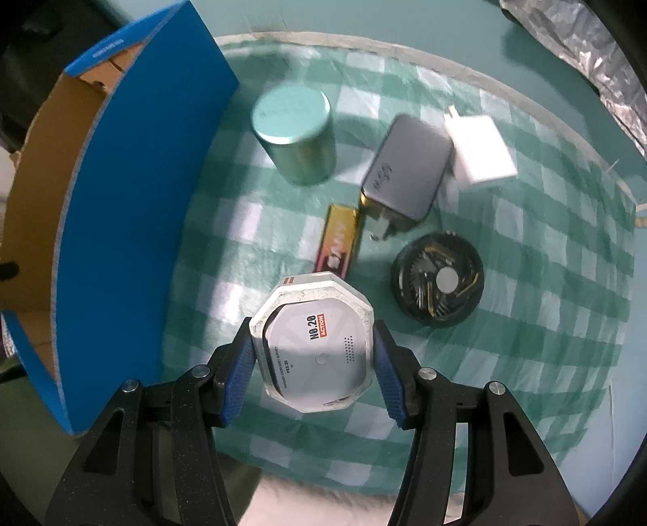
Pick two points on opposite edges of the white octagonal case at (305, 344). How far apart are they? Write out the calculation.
Actual span ~ 5.1 cm
Edges: (254, 351), (373, 335)
Span in pixels = sqrt((373 - 254)**2 + (351 - 335)**2) = 120 px
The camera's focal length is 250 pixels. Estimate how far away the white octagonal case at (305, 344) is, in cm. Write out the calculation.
Distance from the camera = focal length * actual span / span in pixels = 250 * 5.1 / 120 = 10.6 cm
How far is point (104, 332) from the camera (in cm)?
11.4
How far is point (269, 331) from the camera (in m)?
0.099
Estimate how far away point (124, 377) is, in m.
0.134
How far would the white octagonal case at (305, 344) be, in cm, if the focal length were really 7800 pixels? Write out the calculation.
Distance from the camera = focal length * actual span / span in pixels = 7800 * 5.1 / 120 = 331.5 cm
